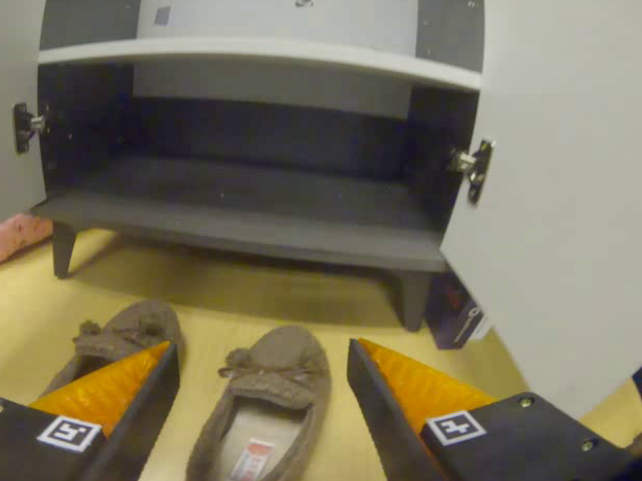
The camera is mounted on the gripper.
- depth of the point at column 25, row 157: 24.4 centimetres
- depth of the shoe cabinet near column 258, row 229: 33.1 centimetres
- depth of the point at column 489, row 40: 22.8 centimetres
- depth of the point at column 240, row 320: 37.2 centimetres
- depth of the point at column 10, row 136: 21.4 centimetres
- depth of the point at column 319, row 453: 23.4 centimetres
